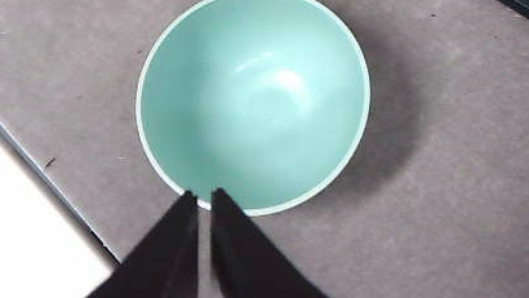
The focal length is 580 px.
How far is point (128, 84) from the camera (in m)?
0.375
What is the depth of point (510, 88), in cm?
30.9
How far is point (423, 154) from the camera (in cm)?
31.1
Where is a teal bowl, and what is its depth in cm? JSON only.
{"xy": [252, 92], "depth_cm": 34.2}
